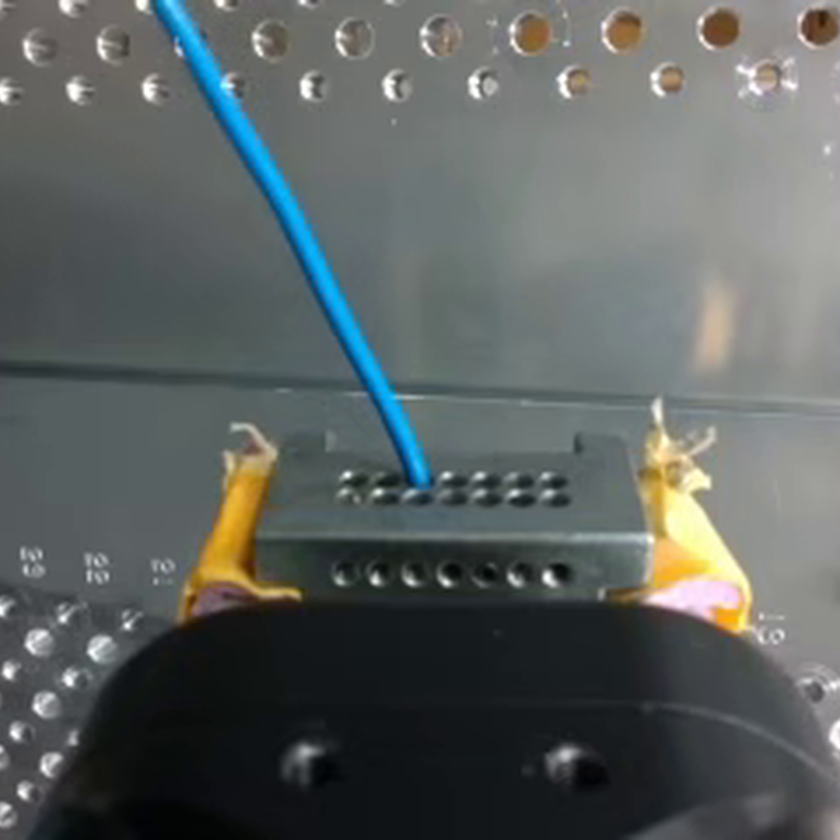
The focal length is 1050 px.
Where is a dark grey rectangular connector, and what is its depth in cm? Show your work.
Position in the image: (526, 526)
Endpoints: (263, 520), (641, 516)
Apparent span = sqrt((641 - 263)**2 + (520 - 516)**2) = 378 px
Physical span ~ 4.4 cm
Distance = focal length * physical span / apparent span = 1050 * 4.4 / 378 = 12.2 cm
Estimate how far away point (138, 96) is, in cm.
25.1
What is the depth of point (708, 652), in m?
0.08
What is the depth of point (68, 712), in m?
0.31
